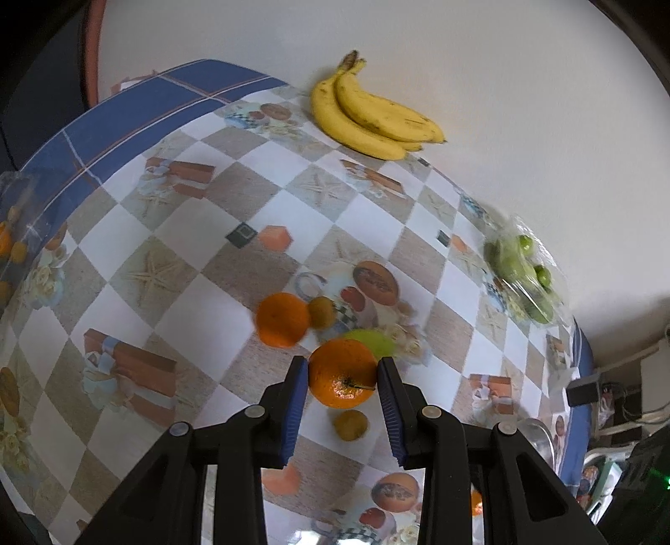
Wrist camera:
Which would the camera see as farther away: point (409, 92) or point (223, 353)? Point (409, 92)
Point (376, 476) and point (527, 254): how much farther off is the second one? 18.4 centimeters
camera to point (426, 277) distance pls 27.5 centimeters
When you look at this picture and think about how far things are from the camera, which would you say is nearer, point (151, 303) or point (487, 195)? Point (151, 303)
Could you work out the distance between point (527, 254) and point (409, 92)? 34.2 centimeters
